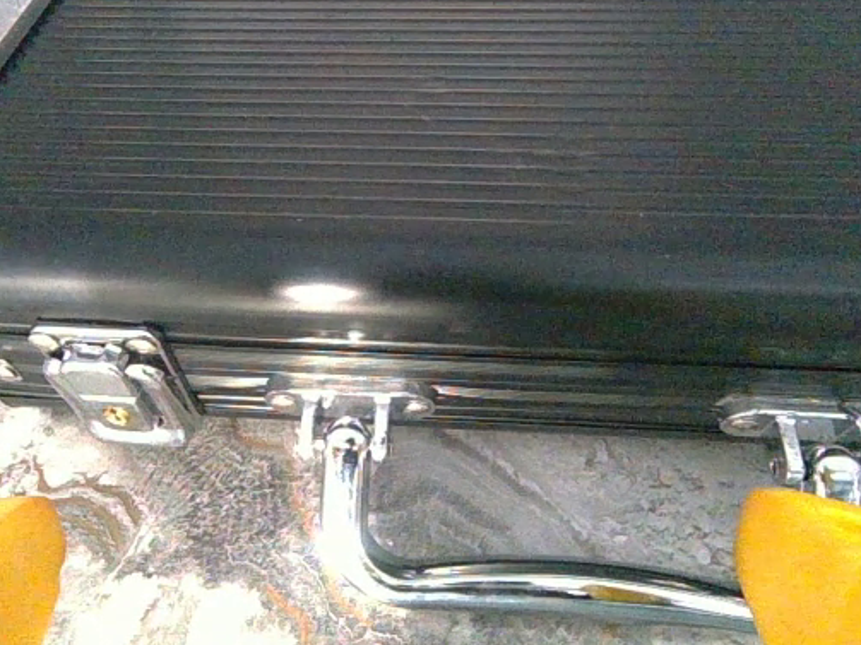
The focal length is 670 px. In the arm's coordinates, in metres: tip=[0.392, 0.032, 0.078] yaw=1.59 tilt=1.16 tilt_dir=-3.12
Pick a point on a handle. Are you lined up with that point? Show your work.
Handle: at (514, 579)
Spot straight below the gripper: (403, 640)
Offset right in the image ≈ 0.023 m
Offset up in the image ≈ 0.010 m
Image right, in the arm's axes = (cos(yaw), sin(yaw)) = (cos(1.59), sin(1.59)) = (-0.019, 1.000)
Image up, in the arm's axes = (-sin(yaw), cos(yaw)) = (-1.000, -0.019)
Move = offset right · image right + offset up · image up = 0.023 · (-0.019, 1.000) + 0.010 · (-1.000, -0.019) = (-0.010, 0.023) m
Target = tip + move = (0.392, 0.032) + (-0.010, 0.023) = (0.382, 0.055) m
Distance to move = √((-0.010)² + 0.023²) = 0.025 m
Lined up (within 0.02 m)? 0.025 ≥ 0.02, so no
